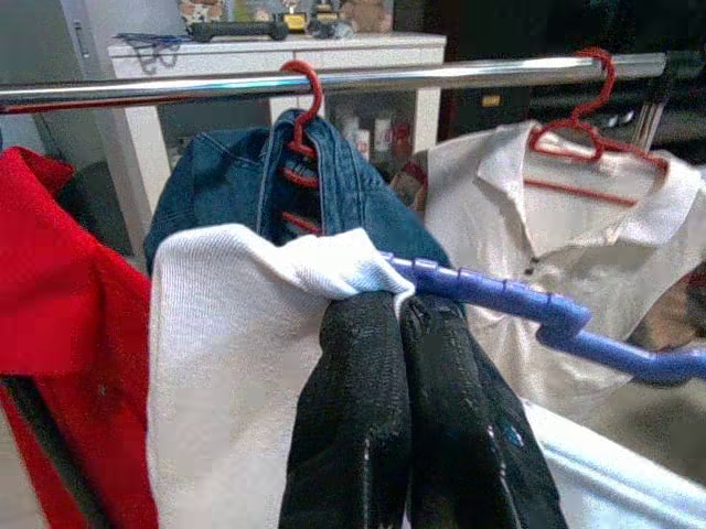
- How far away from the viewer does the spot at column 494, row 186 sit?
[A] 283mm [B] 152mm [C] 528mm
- C
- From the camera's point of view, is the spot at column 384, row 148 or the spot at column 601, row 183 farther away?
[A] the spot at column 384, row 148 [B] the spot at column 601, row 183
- A
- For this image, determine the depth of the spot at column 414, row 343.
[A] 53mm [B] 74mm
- B
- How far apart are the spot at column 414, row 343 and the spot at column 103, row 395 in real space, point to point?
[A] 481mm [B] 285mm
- A
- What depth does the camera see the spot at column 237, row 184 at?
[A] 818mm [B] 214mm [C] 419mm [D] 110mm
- C
